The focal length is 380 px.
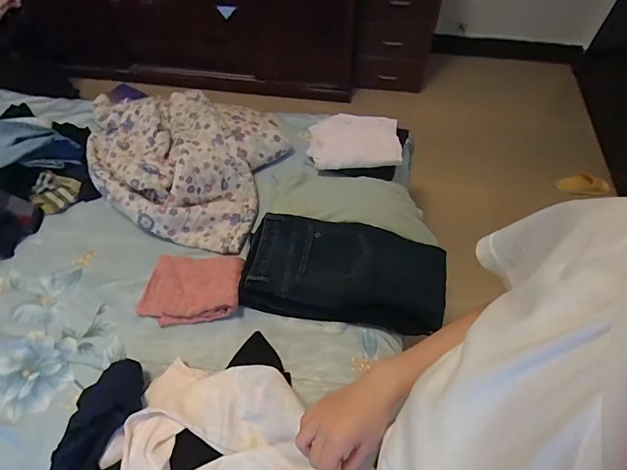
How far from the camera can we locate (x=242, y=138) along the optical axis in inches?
45.26

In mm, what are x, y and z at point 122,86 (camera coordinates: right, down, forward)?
(-1092, -850, 2167)

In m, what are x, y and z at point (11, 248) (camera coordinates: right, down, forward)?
(-0.864, 0.040, 1.086)

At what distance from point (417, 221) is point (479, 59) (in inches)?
69.09

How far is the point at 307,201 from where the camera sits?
114.0cm

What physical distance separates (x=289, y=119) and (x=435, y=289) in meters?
0.801

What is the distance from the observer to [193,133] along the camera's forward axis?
3.693ft

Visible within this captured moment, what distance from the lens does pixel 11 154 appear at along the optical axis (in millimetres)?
1132

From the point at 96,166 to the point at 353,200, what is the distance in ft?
2.527

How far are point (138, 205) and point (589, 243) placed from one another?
1058 mm

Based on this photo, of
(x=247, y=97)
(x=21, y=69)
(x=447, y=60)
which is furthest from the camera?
(x=447, y=60)

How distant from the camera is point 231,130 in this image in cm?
116.3

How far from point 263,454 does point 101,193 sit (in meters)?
0.882

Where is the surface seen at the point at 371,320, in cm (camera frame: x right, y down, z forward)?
(14.3, 21.0, 92.7)

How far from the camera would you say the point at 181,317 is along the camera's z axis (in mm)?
942

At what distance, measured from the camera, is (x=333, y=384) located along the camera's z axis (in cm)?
86.6

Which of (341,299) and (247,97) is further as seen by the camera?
(247,97)

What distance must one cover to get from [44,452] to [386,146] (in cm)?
112.7

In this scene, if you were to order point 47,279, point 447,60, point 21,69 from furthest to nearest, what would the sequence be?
point 447,60 → point 21,69 → point 47,279

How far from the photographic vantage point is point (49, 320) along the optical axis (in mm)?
961

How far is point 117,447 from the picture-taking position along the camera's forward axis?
2.480ft

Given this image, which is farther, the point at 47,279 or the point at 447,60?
the point at 447,60

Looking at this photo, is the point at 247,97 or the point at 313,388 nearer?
the point at 313,388
